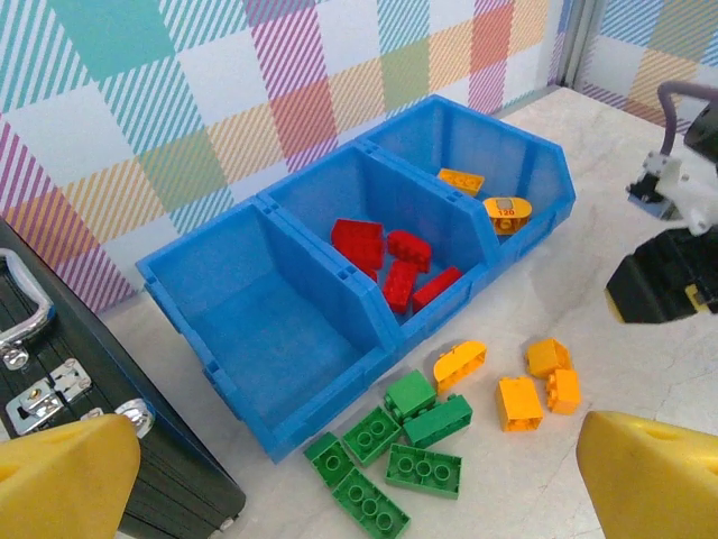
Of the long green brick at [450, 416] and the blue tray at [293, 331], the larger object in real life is the blue tray.
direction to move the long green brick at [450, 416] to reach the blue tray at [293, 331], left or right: left
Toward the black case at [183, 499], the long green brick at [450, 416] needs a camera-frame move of 206 millimetres to the left, 24 millimetres down and 101 millimetres back.
